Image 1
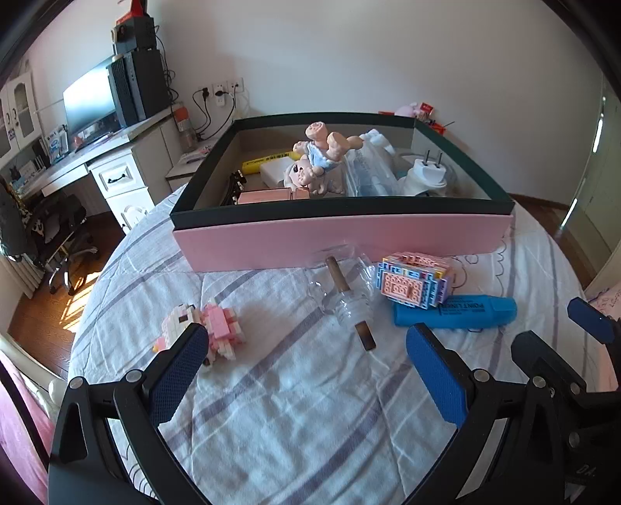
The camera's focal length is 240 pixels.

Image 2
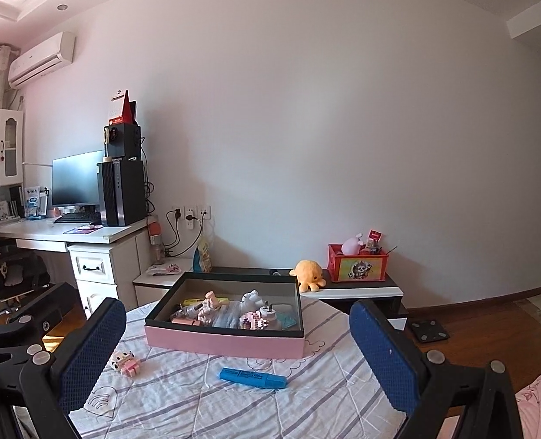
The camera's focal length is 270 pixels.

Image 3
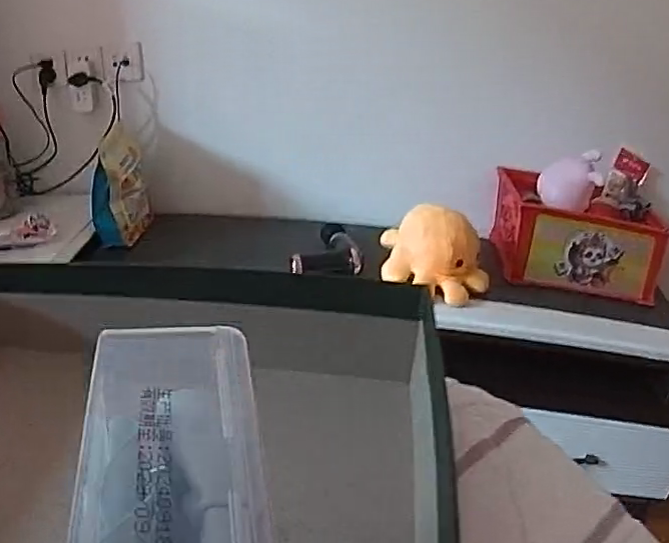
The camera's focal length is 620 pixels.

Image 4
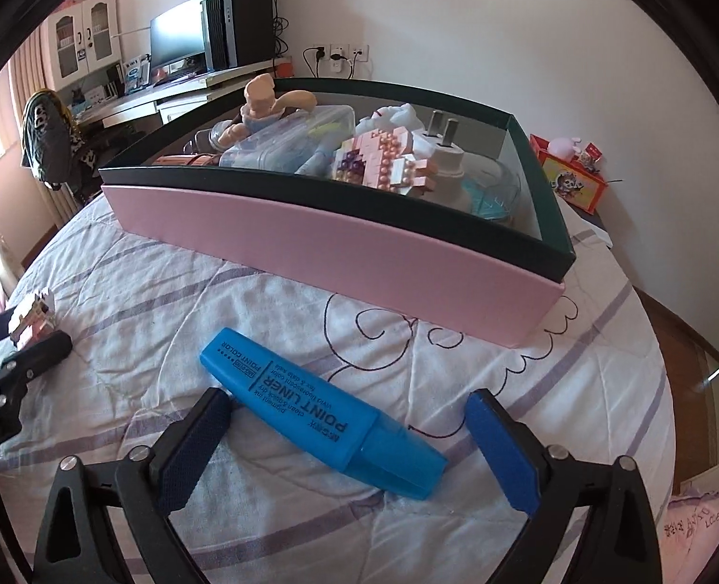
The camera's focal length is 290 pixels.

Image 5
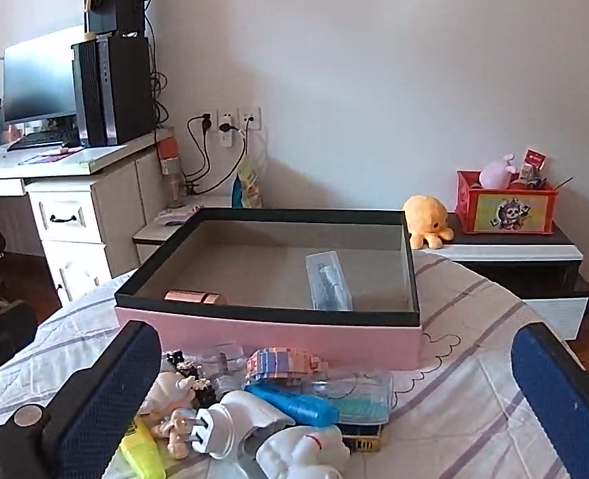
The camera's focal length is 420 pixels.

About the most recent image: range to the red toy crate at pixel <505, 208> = 125 cm
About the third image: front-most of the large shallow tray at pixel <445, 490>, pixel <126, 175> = the large shallow tray at pixel <445, 490>
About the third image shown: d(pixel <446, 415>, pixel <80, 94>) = 122 cm
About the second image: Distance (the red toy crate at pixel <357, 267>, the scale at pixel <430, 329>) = 80 cm
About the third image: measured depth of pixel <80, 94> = 121 cm
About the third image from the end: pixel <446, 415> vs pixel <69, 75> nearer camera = pixel <446, 415>
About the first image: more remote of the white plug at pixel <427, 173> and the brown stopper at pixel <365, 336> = the white plug
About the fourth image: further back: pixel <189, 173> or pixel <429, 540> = pixel <189, 173>
